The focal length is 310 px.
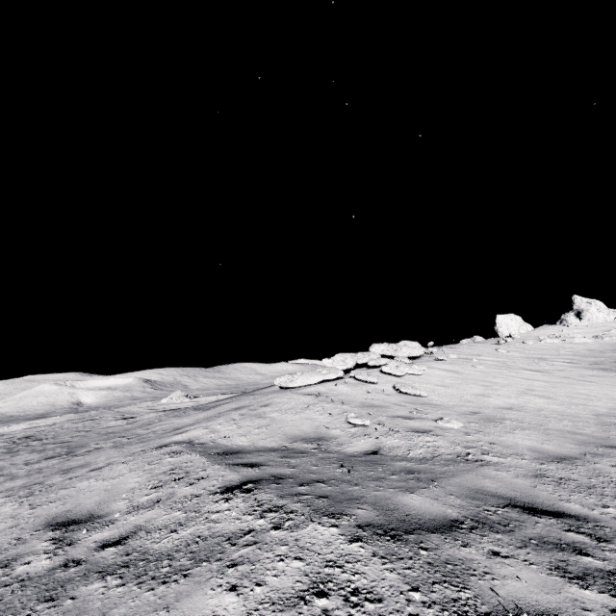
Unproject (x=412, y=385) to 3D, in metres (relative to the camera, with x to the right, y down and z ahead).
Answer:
(3.70, 2.75, 10.92)

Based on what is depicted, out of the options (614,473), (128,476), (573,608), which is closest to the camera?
(573,608)

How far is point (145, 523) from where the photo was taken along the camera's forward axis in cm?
362

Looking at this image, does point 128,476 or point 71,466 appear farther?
point 71,466

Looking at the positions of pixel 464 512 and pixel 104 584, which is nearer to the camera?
pixel 104 584

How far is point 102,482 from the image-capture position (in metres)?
5.55

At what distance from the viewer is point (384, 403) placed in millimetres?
8969

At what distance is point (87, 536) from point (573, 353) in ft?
80.7

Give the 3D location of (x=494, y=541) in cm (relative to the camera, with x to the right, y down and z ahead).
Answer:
(165, 207, 273)

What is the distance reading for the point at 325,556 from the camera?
2410mm

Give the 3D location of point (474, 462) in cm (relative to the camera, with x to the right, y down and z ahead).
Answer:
(272, 253, 505)

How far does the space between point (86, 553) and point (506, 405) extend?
10.2 metres

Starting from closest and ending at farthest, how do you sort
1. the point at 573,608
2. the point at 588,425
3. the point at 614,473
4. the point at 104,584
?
the point at 573,608
the point at 104,584
the point at 614,473
the point at 588,425

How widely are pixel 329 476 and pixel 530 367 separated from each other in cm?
1505

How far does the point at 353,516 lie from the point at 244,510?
121cm

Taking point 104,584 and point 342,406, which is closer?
point 104,584

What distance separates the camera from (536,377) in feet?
42.5

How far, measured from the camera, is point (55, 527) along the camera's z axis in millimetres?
4102

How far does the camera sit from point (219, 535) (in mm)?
2998

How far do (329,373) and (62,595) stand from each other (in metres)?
9.50

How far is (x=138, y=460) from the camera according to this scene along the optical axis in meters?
6.47

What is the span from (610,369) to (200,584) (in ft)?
67.8

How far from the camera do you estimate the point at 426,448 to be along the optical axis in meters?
5.70
